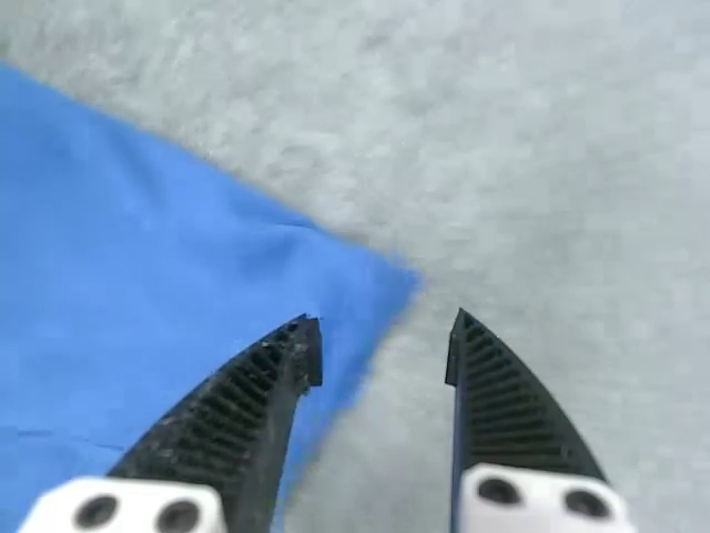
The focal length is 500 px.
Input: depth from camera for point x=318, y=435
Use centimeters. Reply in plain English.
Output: Approximately 23.2 cm.
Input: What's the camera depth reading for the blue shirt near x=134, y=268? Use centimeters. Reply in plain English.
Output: 21.3 cm.
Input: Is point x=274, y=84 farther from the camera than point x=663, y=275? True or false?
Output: False
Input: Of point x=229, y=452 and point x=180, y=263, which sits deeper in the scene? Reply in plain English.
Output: That's point x=180, y=263.
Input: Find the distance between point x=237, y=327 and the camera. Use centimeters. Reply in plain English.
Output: Maybe 22.3 cm.
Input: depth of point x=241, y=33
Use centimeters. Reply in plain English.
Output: I'd say 22.1 cm.
